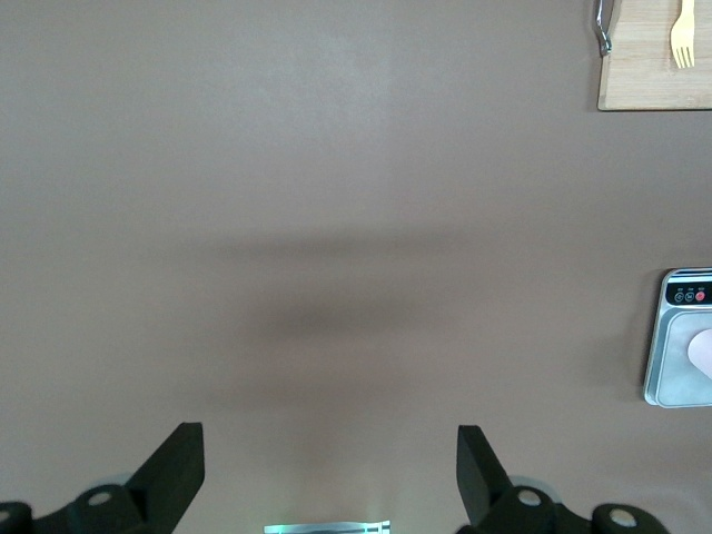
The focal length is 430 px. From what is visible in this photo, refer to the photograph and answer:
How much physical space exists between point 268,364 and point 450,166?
34.7cm

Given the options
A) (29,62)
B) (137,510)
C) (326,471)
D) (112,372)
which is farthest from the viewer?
(326,471)

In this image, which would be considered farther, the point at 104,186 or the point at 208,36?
the point at 104,186

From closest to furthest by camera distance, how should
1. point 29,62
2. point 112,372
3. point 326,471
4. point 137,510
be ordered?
point 137,510 → point 29,62 → point 112,372 → point 326,471

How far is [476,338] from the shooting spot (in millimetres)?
586

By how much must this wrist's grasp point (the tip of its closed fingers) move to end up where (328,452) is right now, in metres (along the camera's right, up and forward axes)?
(-0.034, -0.198, 0.457)

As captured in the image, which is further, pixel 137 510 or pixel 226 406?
pixel 226 406

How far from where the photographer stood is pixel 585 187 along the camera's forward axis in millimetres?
540

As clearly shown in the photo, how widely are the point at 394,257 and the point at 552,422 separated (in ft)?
1.139

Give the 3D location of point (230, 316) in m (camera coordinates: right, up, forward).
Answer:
(-0.167, -0.058, 0.558)

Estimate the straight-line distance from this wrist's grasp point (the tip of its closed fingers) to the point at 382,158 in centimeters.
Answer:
40.6

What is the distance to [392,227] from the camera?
539mm

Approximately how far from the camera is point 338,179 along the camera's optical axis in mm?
520

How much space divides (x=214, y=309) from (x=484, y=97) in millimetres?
423

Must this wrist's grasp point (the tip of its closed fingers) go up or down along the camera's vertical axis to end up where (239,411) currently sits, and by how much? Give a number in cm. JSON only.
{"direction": "down", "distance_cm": 13.0}

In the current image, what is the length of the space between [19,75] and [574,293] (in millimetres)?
714

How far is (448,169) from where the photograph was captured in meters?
0.524

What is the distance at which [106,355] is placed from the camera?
56.3 centimetres

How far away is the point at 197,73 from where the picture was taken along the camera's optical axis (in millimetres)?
480

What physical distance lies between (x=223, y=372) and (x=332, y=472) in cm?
22.1

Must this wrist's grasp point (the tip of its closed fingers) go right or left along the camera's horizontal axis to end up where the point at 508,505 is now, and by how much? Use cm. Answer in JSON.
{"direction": "right", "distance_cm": 4.6}

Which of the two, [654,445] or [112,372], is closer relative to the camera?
[112,372]

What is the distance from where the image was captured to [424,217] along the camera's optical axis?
538mm

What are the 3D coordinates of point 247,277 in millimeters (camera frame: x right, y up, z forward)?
(-142, -7, 546)

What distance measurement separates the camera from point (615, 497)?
67.3 centimetres

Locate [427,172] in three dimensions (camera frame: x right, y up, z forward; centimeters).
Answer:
(8.3, 12.0, 52.4)

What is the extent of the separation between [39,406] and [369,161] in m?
0.548
